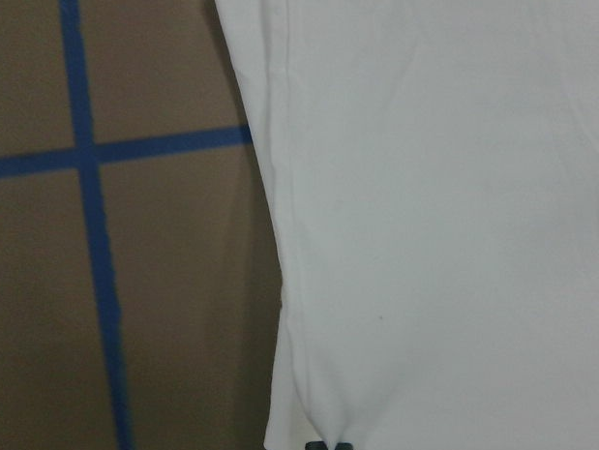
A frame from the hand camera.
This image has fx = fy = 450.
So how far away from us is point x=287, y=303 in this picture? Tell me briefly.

In camera coordinates, point x=287, y=303 has a depth of 0.200 meters.

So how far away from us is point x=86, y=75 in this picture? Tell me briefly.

In camera coordinates, point x=86, y=75 has a depth of 0.237 meters.

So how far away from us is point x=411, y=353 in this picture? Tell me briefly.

In camera coordinates, point x=411, y=353 has a depth of 0.209 meters.

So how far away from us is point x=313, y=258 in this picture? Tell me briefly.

In camera coordinates, point x=313, y=258 has a depth of 0.212 meters.

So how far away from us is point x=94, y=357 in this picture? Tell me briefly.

In camera coordinates, point x=94, y=357 has a depth of 0.214 meters.

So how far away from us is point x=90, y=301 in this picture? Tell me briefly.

In camera coordinates, point x=90, y=301 has a depth of 0.219 meters.

